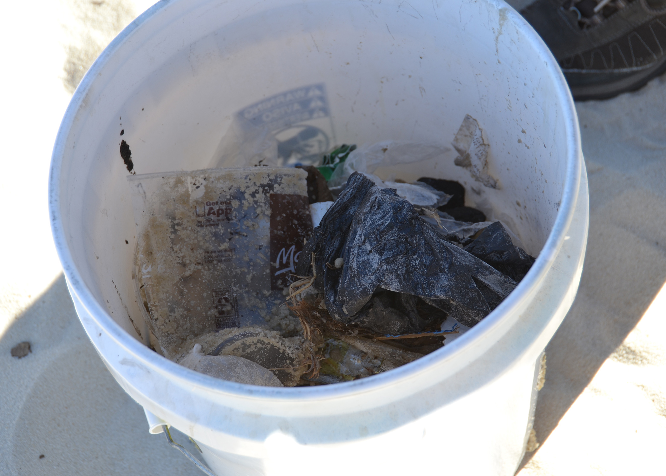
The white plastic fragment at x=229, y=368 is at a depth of 38.5 centimeters.
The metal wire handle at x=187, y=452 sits 41.7 centimeters from the camera.
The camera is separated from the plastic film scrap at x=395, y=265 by 38.4 centimeters.
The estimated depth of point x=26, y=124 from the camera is 61.6 centimeters.
